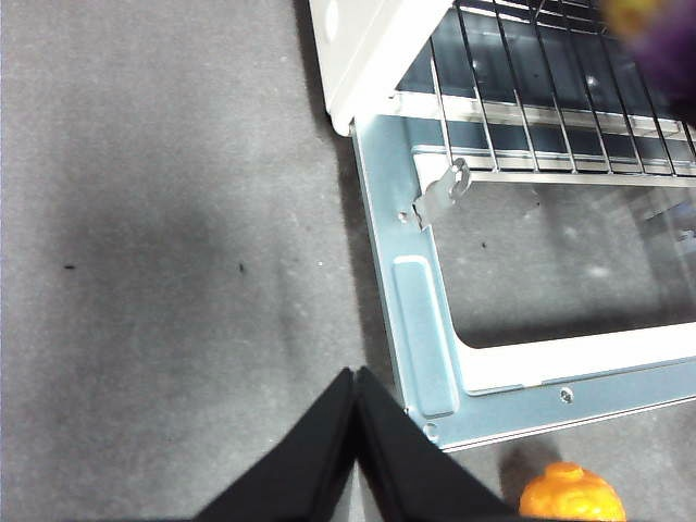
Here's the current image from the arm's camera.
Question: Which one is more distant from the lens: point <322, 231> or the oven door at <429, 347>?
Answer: point <322, 231>

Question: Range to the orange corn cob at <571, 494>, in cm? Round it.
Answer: 22

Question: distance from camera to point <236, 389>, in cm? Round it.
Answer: 23

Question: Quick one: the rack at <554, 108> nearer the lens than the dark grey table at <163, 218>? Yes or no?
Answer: no

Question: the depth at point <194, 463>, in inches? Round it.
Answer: 8

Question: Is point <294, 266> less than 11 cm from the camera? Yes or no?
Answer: no

